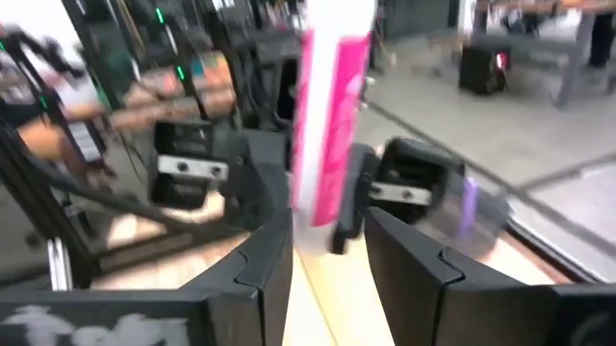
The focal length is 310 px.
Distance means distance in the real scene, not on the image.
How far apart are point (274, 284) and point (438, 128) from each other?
9.765ft

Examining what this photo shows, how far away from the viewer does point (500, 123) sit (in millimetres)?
2686

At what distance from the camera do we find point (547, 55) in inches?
114.24

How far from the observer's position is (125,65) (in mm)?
2343

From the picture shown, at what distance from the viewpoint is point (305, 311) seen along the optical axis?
466mm

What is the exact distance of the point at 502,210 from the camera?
0.478 m

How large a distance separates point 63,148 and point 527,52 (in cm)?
389.7

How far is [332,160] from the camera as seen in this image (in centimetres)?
9.9

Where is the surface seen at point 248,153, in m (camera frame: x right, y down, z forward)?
(-0.031, -0.010, 0.170)

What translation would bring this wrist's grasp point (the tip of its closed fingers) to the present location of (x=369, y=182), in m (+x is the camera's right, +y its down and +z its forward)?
(0.025, -0.012, 0.069)

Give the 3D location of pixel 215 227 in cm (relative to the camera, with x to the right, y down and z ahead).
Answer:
(-17.7, 10.8, 60.5)

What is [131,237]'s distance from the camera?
0.642 m

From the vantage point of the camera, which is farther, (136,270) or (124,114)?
(124,114)

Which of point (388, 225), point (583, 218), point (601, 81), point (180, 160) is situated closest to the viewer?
point (388, 225)

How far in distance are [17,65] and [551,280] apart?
2.032 m

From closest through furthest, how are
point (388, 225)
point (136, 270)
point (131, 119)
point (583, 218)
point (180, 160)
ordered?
point (388, 225) → point (180, 160) → point (136, 270) → point (131, 119) → point (583, 218)

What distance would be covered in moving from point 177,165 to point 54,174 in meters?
0.419

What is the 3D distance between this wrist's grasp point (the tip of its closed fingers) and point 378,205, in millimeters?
107

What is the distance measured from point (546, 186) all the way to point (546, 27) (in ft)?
6.517

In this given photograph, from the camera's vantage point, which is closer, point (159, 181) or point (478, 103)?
point (159, 181)

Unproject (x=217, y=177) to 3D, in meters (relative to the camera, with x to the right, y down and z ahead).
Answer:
(-0.054, 0.004, 0.189)

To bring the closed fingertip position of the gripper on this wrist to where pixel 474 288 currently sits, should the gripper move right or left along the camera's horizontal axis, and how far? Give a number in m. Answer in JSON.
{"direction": "right", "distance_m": 0.019}

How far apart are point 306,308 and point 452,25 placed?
5758 mm

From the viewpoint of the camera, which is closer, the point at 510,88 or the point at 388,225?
the point at 388,225

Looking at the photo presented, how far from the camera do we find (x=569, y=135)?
92.44 inches

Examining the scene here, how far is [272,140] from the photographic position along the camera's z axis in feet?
0.586

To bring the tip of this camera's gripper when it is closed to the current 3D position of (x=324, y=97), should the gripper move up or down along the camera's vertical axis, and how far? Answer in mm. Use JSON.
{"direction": "up", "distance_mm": 40}
